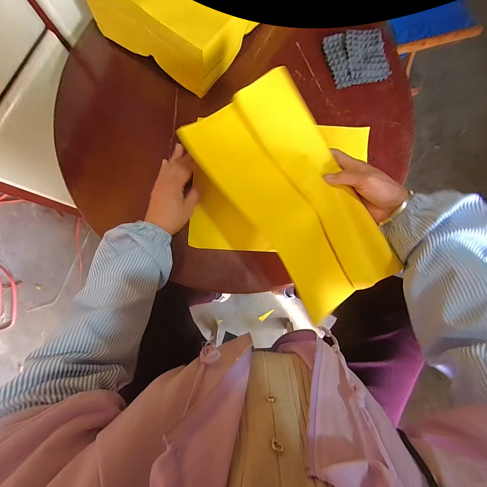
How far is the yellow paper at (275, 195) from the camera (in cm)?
33.0
